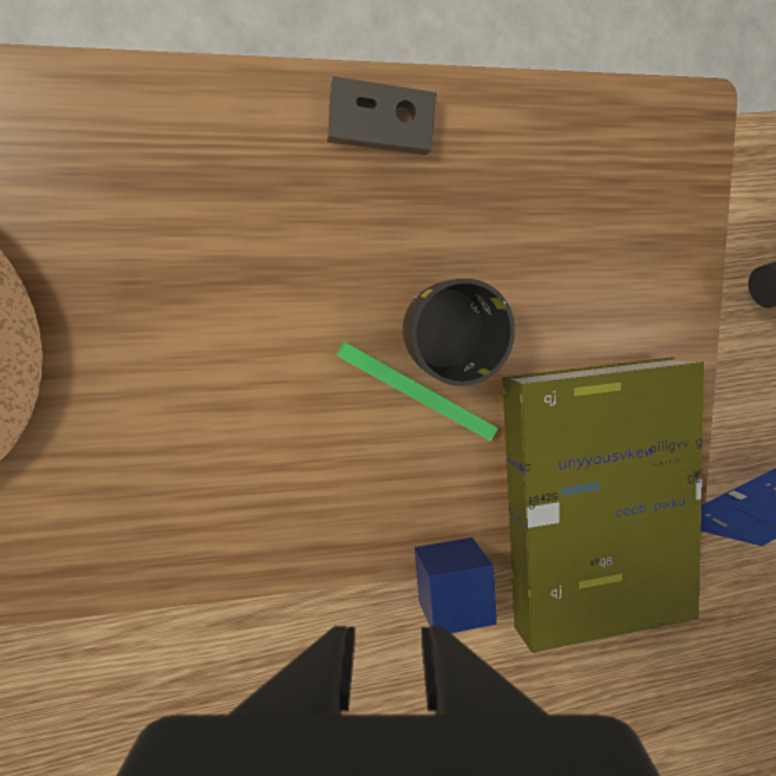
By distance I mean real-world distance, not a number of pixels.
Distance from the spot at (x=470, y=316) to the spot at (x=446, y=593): 18 cm
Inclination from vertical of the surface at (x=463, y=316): 90°
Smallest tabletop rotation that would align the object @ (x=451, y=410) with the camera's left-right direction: 30°
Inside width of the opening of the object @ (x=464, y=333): 6 cm
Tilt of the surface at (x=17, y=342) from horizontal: 19°
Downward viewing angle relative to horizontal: 76°
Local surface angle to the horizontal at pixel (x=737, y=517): 90°
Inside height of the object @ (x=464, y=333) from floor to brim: 4 cm
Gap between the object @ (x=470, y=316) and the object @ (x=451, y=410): 1 cm
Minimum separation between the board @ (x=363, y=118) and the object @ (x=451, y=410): 12 cm
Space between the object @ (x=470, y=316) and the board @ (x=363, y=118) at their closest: 8 cm
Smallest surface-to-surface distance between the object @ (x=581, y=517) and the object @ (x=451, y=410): 1 cm
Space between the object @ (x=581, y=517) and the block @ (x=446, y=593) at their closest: 3 cm
